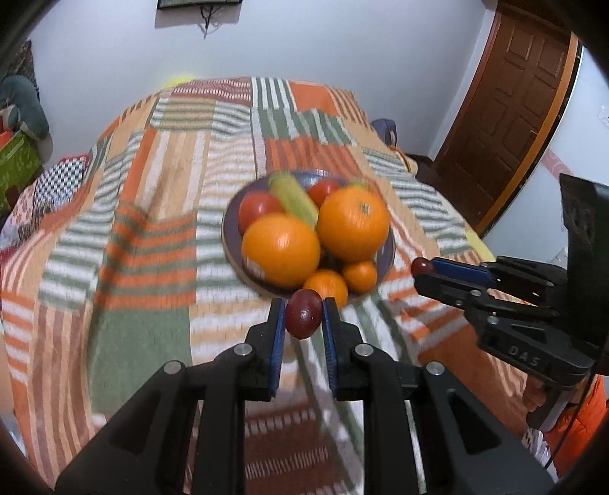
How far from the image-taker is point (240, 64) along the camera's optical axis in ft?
2.97

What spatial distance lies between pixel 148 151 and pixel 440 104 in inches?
86.07

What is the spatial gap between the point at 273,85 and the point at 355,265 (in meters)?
0.53

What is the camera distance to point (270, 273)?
180mm

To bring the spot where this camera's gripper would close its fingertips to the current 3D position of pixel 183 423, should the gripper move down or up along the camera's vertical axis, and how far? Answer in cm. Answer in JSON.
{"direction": "down", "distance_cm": 1.8}

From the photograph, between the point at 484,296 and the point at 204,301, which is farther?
the point at 204,301

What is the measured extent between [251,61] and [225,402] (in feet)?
4.40

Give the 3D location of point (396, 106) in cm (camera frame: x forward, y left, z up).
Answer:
(144.6, -68.7, 104.6)

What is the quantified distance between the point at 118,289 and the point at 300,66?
1.35m

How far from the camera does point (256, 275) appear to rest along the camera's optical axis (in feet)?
0.62

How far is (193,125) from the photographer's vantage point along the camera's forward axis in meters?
0.34

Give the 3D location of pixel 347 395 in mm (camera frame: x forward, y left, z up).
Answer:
(66, -14, -50)

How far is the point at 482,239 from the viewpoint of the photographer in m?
1.12

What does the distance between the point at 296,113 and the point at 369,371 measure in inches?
20.39

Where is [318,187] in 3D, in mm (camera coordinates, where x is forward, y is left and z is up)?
(263, -15, 66)

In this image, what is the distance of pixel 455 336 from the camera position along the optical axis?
204 mm

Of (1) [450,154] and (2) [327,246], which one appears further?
(1) [450,154]

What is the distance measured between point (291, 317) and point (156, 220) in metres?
0.23

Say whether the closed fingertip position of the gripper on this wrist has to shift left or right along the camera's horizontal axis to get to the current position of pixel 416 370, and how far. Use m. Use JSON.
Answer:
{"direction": "right", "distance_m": 0.038}

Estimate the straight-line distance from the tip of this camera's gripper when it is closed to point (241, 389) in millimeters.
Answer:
71

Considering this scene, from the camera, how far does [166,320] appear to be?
17.2cm

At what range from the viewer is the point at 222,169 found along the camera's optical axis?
30.6 cm

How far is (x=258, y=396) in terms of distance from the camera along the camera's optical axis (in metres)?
0.06

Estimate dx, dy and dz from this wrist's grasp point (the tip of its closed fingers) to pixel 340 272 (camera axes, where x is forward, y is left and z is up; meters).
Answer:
(0.084, -0.033, 0.010)

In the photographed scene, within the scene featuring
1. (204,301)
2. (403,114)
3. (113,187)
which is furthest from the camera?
(403,114)

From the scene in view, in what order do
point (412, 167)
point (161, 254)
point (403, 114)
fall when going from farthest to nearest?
point (403, 114) → point (412, 167) → point (161, 254)

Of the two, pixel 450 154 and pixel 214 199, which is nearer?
pixel 214 199
